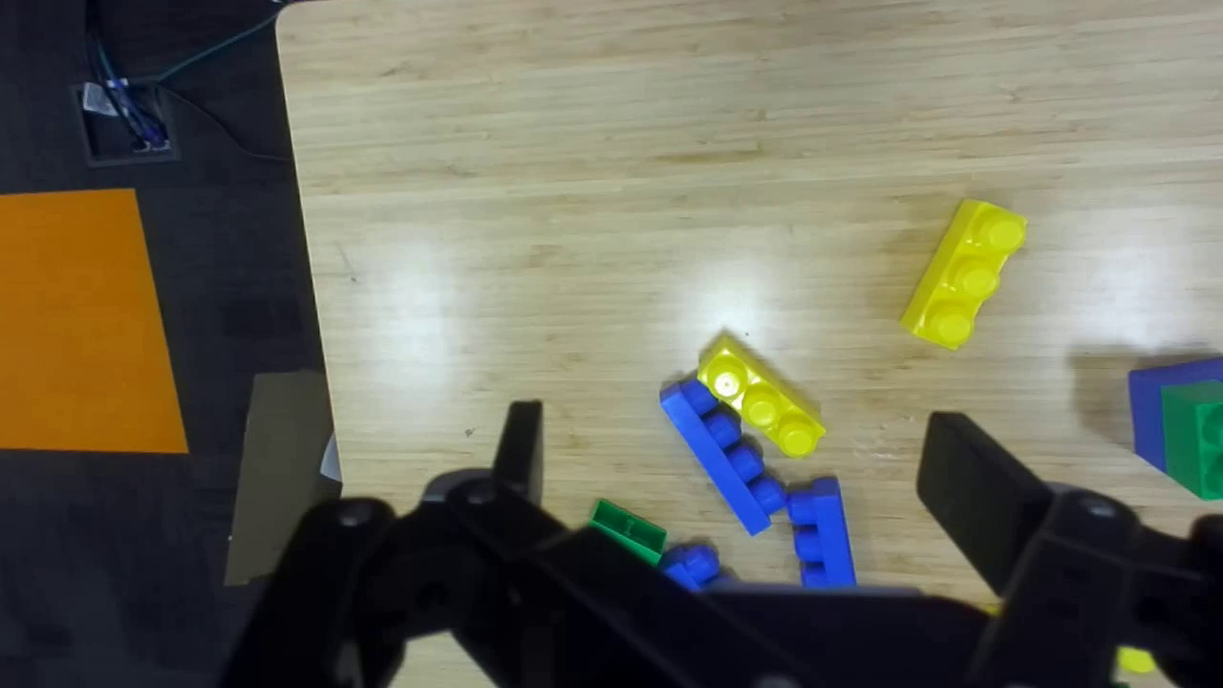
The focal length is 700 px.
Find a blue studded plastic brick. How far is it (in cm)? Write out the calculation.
Pixel: (817, 509)
Opposite edges: (795, 539), (846, 529)
Apparent span = sqrt((846 - 795)**2 + (539 - 529)**2) = 52 px
Actual span ~ 3.7 cm
Depth = focal length * actual span / apparent span = 700 * 3.7 / 52 = 49.8 cm
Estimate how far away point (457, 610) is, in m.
0.116
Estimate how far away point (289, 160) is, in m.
1.614
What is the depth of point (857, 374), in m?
0.525
